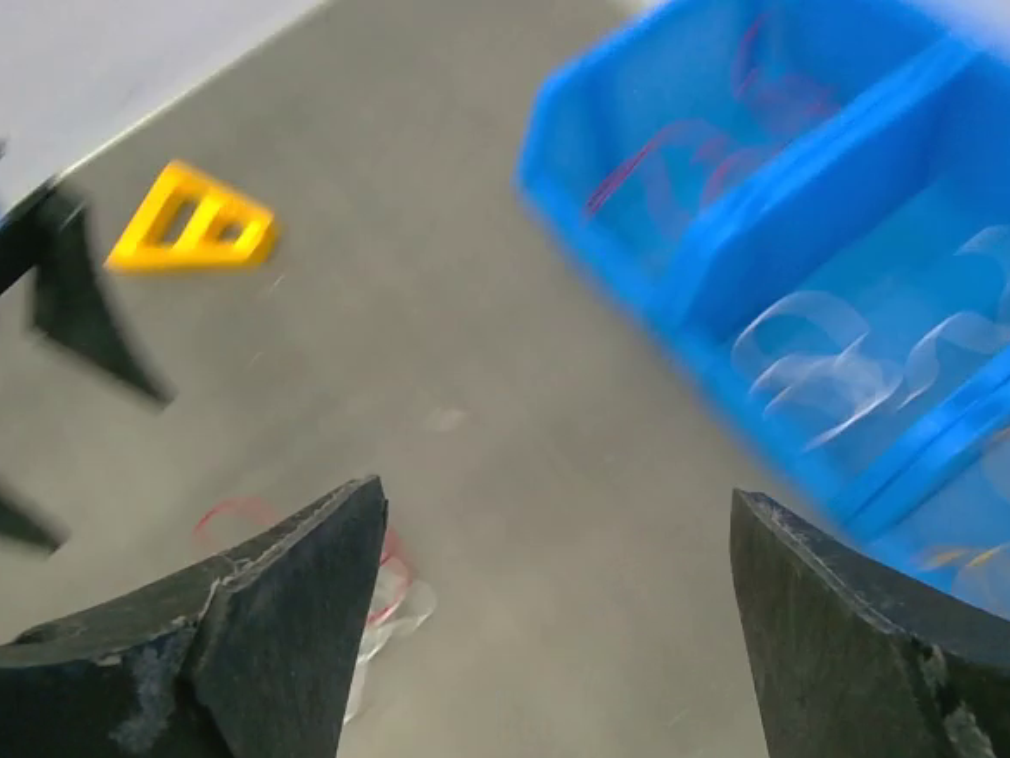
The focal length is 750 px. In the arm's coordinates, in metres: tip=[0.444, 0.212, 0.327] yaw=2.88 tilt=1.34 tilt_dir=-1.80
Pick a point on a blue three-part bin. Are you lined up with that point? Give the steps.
Blue three-part bin: at (948, 292)
Where the gripper would land if lowered straight down: (622, 683)
Error right in the image ≈ 0.215 m
Error up in the image ≈ 0.232 m
Image right, in the arm's axes = (cos(yaw), sin(yaw)) = (cos(2.88), sin(2.88)) = (-0.966, 0.259)
Image up, in the arm's axes = (-sin(yaw), cos(yaw)) = (-0.259, -0.966)
Move = error right × image right + error up × image up = 0.215 × (-0.966, 0.259) + 0.232 × (-0.259, -0.966) = (-0.268, -0.168) m
New position = tip + move = (0.444, 0.212) + (-0.268, -0.168) = (0.176, 0.044) m
Length of the move = √((-0.268)² + (-0.168)²) = 0.316 m
Lined up (within 0.02 m)? 0.316 ≥ 0.02, so no
